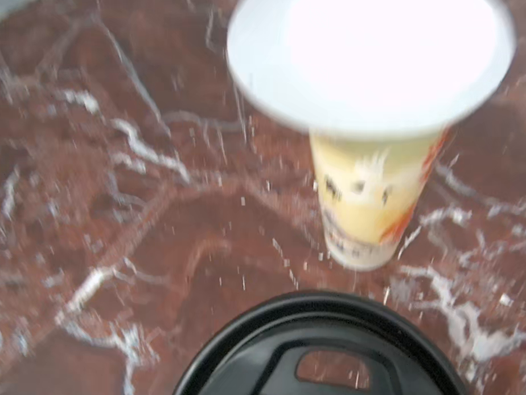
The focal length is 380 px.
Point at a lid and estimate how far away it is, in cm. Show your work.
Location: (371, 46)
Edges: (228, 37), (511, 58)
Size in the image = sqrt((511 - 228)^2 + (58 - 37)^2) = 284 px
Real size ≈ 12.0 cm
Distance = focal length * real size / size in the image = 380 * 12.0 / 284 = 16.1 cm
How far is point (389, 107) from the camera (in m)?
0.144
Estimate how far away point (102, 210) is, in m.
0.337
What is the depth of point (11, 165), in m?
0.367
